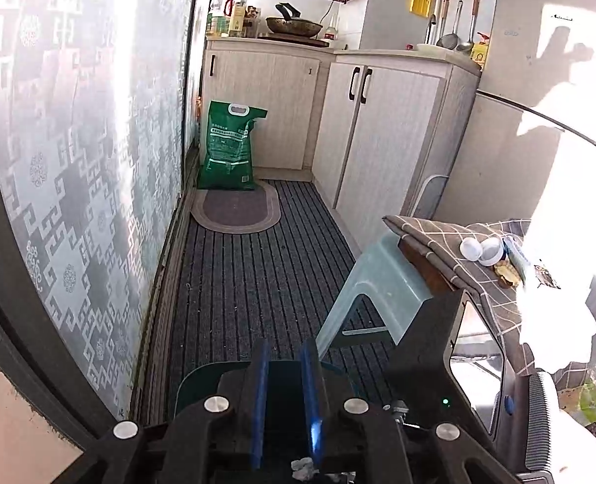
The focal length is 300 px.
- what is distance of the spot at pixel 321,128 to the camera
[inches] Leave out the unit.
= 55.7
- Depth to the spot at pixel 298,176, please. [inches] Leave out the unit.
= 62.7
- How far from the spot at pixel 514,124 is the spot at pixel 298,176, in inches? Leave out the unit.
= 48.3
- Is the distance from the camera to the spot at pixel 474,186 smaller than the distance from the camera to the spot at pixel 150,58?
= No.
